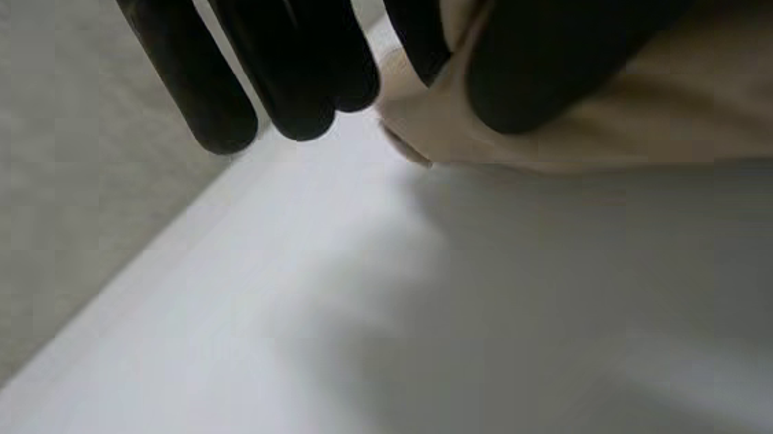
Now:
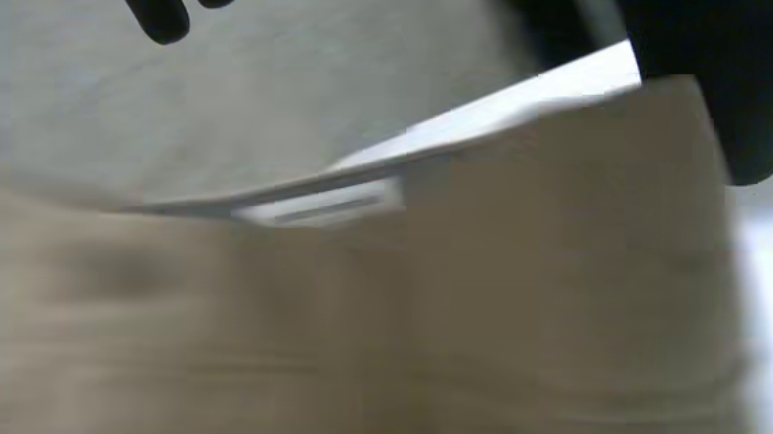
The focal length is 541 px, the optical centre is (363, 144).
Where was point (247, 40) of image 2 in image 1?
out of view
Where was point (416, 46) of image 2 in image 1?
out of view
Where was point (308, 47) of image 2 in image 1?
out of view
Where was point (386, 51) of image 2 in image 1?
out of view
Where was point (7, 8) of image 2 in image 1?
out of view
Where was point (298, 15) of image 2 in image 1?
out of view
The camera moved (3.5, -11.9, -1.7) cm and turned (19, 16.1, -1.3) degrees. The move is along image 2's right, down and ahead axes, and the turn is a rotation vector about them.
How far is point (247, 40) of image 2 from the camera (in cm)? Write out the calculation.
Match in image 1: out of view, so can't triangulate
Depth ≈ 91.5 cm
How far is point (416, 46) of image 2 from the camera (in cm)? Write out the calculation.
Match in image 1: out of view, so can't triangulate
Depth ≈ 131.9 cm
